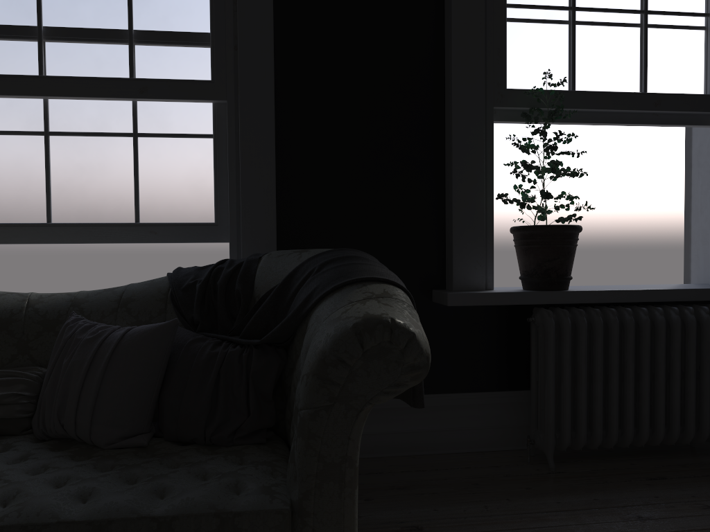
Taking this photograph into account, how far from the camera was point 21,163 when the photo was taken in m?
3.08

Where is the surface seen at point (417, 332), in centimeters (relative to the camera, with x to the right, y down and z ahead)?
(17, 15, 170)

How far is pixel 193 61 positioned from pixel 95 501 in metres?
2.23

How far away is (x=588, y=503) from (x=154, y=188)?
101 inches

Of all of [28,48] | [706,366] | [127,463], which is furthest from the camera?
[706,366]

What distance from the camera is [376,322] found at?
1663mm

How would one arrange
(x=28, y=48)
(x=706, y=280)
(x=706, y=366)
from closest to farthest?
1. (x=28, y=48)
2. (x=706, y=366)
3. (x=706, y=280)

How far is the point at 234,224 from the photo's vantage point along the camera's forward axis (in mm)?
3149

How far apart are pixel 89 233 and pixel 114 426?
1.33m

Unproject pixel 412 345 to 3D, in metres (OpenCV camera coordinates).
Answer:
(0.15, 0.18, 1.66)

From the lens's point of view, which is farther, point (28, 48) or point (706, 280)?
point (706, 280)

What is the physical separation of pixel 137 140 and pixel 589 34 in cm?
251

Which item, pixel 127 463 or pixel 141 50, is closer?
pixel 127 463

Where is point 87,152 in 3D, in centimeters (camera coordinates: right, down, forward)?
(-135, -64, 312)

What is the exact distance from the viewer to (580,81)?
3401mm

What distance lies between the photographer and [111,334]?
226 centimetres

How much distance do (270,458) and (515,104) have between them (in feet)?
7.60

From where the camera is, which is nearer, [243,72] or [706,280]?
[243,72]

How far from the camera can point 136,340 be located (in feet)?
7.24

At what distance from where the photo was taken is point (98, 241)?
3112mm

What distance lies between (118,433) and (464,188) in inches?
81.9

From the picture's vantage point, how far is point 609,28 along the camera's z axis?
341 cm

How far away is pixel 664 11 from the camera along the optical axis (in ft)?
11.3
